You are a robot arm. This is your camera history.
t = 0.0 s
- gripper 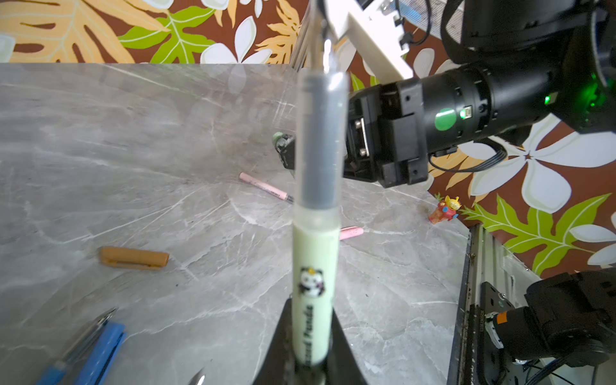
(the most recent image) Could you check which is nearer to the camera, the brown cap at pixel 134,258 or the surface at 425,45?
The brown cap at pixel 134,258
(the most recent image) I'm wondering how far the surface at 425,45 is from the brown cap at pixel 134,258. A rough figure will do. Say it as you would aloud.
Sixty-eight centimetres
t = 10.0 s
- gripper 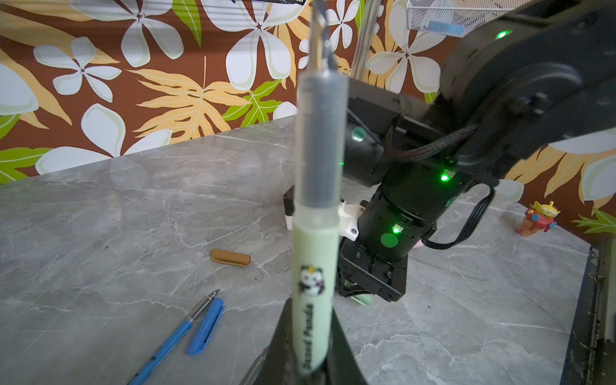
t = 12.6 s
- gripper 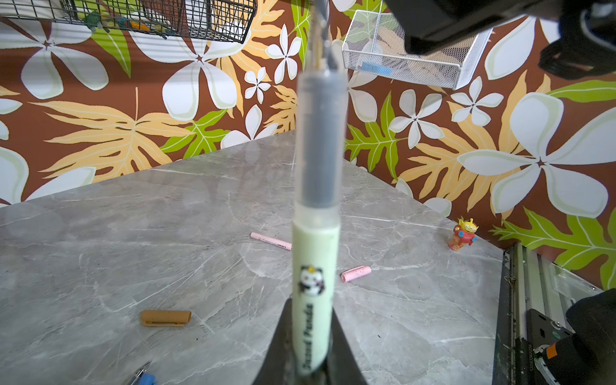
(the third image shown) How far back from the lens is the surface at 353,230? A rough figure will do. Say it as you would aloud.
Forty-seven centimetres
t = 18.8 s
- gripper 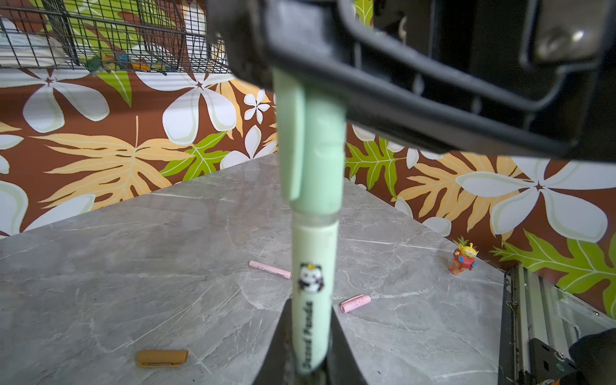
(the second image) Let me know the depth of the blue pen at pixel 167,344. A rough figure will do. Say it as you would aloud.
Twenty-four centimetres
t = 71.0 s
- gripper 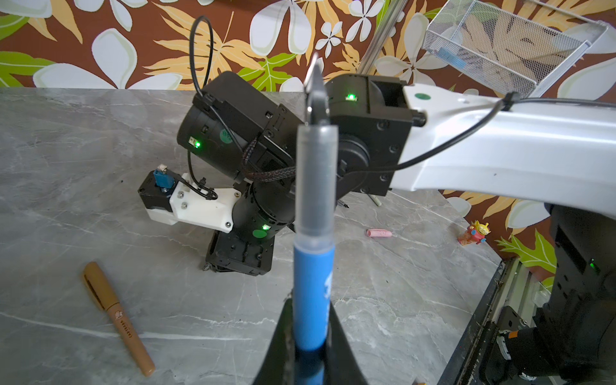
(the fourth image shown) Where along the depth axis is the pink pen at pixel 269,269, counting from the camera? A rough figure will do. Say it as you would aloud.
Forty centimetres
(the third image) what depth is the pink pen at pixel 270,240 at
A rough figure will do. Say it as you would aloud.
Forty centimetres
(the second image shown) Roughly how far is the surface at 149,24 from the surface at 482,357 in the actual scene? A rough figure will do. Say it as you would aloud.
Seventy centimetres
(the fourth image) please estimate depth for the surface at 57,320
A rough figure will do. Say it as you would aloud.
Twenty-nine centimetres
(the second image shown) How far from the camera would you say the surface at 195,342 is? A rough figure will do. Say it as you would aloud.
Twenty-four centimetres
